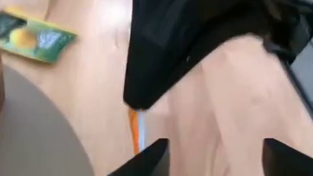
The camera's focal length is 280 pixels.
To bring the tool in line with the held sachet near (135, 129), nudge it left.
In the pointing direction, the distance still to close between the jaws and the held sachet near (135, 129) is 12.9 cm.
